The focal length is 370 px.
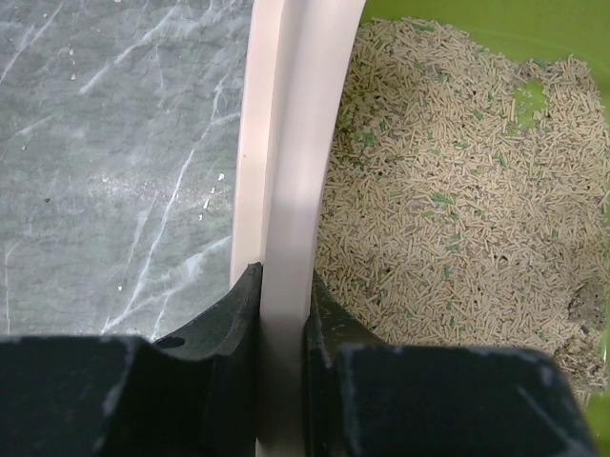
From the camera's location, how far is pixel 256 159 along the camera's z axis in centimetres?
17.5

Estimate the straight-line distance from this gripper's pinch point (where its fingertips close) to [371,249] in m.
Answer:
0.109

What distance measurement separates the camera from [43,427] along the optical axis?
2.9cm

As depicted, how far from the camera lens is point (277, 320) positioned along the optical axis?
0.315ft

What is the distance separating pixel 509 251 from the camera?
25.3 cm

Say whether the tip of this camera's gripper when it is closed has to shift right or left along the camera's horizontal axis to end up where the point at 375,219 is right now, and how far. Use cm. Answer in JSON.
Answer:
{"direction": "right", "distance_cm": 5.3}

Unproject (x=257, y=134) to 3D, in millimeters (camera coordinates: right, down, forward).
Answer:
(-21, -45, 173)

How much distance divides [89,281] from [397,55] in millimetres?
250

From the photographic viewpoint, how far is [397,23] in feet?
0.816

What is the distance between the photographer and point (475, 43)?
0.257 metres

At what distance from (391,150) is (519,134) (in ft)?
0.310

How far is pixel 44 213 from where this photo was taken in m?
0.229

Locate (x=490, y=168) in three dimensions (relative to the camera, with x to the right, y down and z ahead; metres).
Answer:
(0.130, -0.044, 0.258)

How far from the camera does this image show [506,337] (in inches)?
9.76

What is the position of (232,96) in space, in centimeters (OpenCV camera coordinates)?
(-4.7, -8.9, 24.5)

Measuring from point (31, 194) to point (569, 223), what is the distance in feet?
1.177

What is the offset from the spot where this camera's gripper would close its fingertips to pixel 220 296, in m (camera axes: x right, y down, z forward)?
(-0.048, 0.025, 0.091)

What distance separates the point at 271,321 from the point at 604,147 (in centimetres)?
29.0

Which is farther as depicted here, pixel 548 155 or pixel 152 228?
pixel 548 155

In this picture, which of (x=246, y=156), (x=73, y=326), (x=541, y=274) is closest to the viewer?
(x=246, y=156)

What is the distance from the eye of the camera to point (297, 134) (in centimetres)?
8.9

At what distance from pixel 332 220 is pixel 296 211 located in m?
0.156

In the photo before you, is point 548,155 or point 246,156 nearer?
point 246,156

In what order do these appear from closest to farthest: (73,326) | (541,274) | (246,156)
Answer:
(246,156) → (73,326) → (541,274)

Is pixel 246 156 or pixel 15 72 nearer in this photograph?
pixel 246 156

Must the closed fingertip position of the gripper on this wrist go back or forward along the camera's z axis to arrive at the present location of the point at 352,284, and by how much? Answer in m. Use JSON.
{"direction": "forward", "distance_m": 0.094}

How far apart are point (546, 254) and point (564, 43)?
0.144m
